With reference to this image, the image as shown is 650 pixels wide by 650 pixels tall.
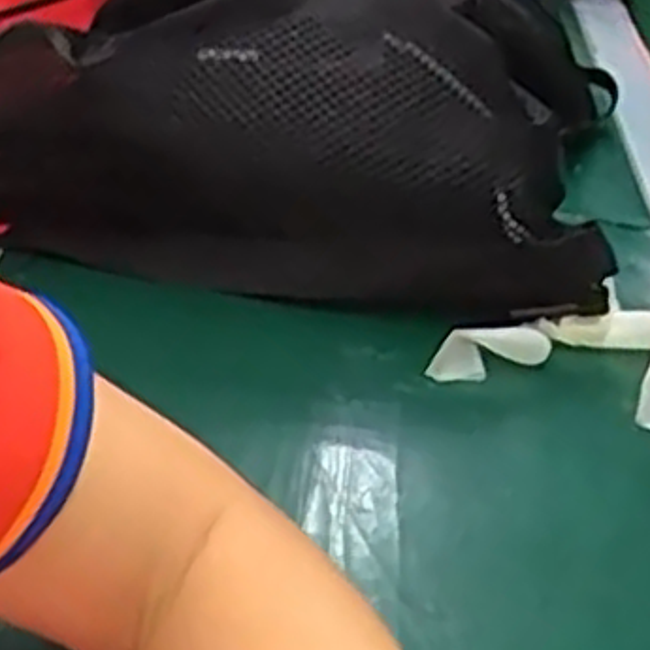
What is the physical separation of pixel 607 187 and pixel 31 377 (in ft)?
1.645

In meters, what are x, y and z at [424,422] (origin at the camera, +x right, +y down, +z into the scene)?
(0.037, 0.037, 0.452)

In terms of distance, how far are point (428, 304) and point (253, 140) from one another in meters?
0.097

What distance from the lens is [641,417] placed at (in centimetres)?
46.4

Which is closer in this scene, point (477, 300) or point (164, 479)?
point (164, 479)

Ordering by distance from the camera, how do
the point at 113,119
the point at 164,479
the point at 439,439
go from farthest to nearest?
the point at 113,119 → the point at 439,439 → the point at 164,479

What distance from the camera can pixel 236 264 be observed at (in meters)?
0.496

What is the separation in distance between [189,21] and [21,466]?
1.015 ft

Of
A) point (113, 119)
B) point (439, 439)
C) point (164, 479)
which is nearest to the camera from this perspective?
point (164, 479)

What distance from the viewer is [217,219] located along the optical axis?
49.1cm

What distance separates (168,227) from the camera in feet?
1.652

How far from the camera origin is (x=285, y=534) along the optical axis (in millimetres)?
293

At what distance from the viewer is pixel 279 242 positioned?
1.578 ft

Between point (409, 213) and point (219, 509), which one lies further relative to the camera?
point (409, 213)

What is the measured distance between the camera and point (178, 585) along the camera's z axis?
0.270 meters

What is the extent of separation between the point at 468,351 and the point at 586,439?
57 mm

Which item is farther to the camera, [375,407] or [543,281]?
[543,281]

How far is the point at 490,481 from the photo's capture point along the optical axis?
16.88 inches

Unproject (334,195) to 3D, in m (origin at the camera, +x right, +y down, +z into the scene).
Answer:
(0.004, -0.052, 0.470)

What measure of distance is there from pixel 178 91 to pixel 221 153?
3.1 centimetres

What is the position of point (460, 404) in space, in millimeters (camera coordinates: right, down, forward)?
(52, 31, 467)

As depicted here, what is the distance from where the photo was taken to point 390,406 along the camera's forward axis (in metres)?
0.456
